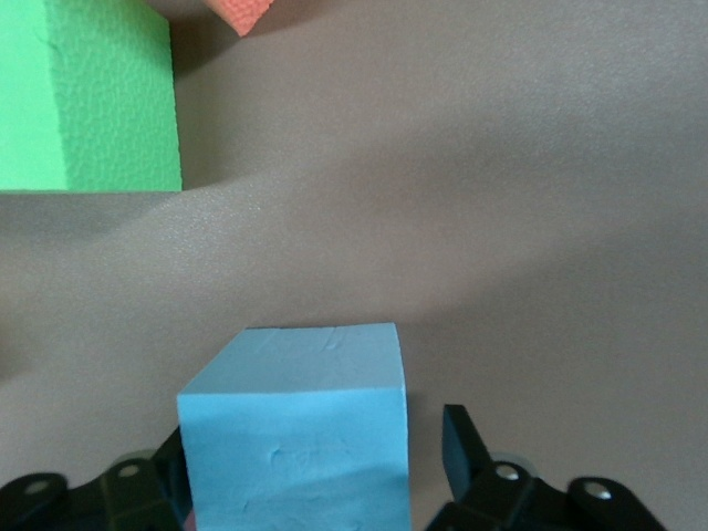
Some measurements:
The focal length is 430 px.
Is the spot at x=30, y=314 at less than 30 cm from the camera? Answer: Yes.
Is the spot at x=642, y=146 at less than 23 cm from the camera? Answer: Yes.
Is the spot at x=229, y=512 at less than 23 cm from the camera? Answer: Yes.
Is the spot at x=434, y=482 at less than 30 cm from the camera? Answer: Yes.
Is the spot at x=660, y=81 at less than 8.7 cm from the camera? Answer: No.
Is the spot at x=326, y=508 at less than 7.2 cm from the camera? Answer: No.
